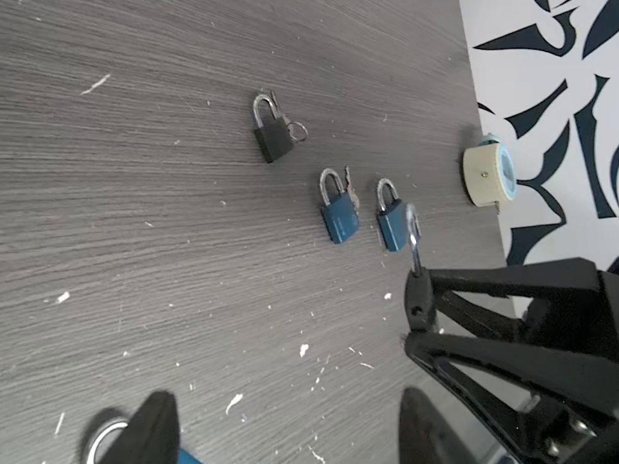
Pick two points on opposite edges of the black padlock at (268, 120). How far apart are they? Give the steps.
True size ≈ 4.9 cm
Edges: (254, 100), (290, 150)
Apparent size = √((290 - 254)² + (150 - 100)²) = 62 px
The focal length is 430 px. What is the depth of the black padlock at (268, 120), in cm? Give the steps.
Distance = focal length · true size / apparent size = 430 · 4.9 / 62 = 34.0 cm
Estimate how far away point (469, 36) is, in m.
0.84
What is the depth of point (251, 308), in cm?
31.9
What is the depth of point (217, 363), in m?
0.29
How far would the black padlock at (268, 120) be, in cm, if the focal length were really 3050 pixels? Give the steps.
Distance = focal length · true size / apparent size = 3050 · 4.9 / 62 = 241.0 cm
